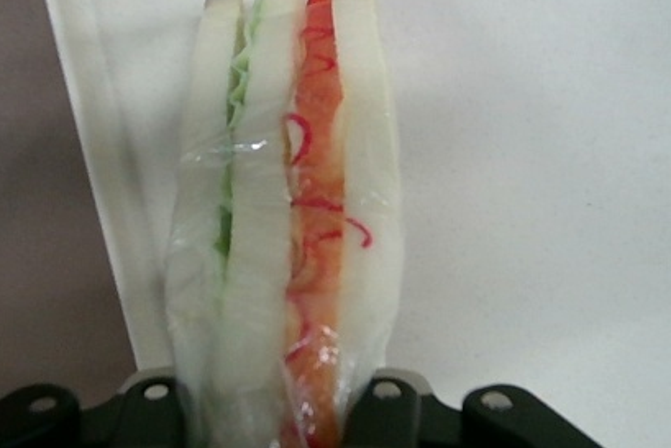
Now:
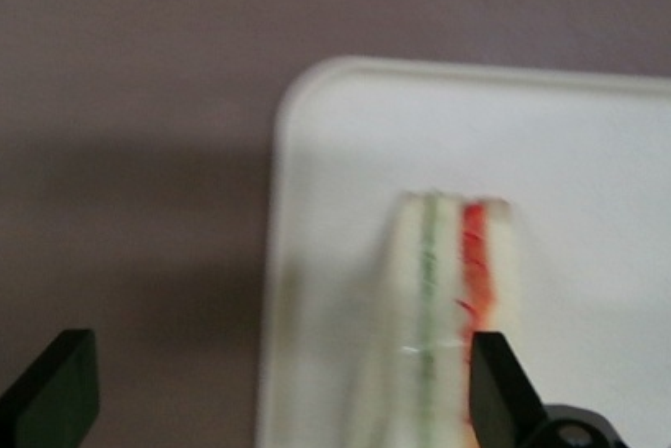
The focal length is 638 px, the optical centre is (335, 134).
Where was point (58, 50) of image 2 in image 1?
out of view
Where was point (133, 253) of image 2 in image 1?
out of view
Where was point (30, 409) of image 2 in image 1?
on the gripper
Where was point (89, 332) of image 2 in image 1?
on the gripper
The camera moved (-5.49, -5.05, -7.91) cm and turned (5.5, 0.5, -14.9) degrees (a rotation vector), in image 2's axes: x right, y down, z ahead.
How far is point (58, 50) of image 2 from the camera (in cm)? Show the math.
Same point in image 1: out of view, so can't triangulate
Depth ≈ 29.9 cm
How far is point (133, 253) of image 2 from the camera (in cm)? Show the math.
Same point in image 1: out of view, so can't triangulate
Depth ≈ 30.1 cm
